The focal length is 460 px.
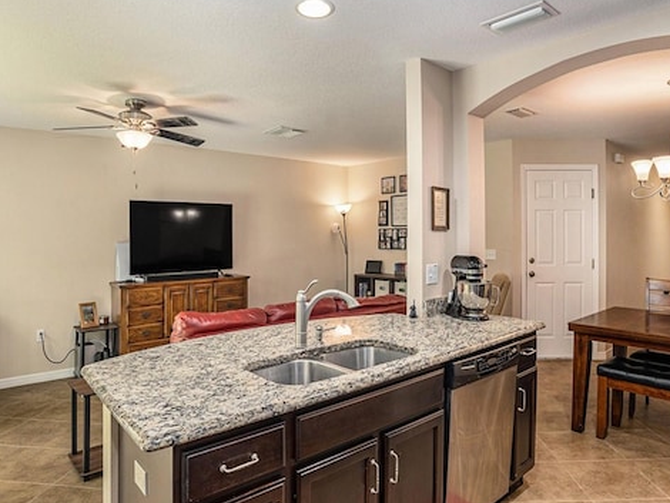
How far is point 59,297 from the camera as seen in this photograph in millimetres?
4781

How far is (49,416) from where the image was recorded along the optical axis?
12.2 ft

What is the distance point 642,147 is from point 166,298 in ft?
19.3

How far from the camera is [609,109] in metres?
3.98

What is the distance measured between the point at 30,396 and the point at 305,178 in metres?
4.15

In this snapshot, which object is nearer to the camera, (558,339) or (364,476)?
(364,476)

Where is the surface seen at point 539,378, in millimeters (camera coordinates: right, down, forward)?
(2020, 1249, 4516)

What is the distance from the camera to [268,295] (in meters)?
6.34

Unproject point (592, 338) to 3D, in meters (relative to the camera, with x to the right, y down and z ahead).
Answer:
(1.79, 0.60, 3.18)

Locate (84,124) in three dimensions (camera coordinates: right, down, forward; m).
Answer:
(-2.38, -1.21, 4.38)

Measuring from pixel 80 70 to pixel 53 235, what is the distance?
237 cm

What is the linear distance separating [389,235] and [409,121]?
3.90m

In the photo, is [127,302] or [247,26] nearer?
[247,26]

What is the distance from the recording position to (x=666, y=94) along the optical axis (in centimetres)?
356

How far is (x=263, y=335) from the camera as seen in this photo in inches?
90.0

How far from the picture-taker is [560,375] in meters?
4.61

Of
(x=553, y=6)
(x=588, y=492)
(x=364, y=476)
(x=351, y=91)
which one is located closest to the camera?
(x=364, y=476)

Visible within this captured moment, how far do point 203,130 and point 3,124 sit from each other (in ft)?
5.98

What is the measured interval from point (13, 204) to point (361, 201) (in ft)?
14.3

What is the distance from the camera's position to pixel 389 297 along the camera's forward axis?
134 inches

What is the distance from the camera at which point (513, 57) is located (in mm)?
2709

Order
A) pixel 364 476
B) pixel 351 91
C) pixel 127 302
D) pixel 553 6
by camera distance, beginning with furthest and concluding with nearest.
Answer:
pixel 127 302
pixel 351 91
pixel 553 6
pixel 364 476

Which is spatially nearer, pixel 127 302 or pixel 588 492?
pixel 588 492
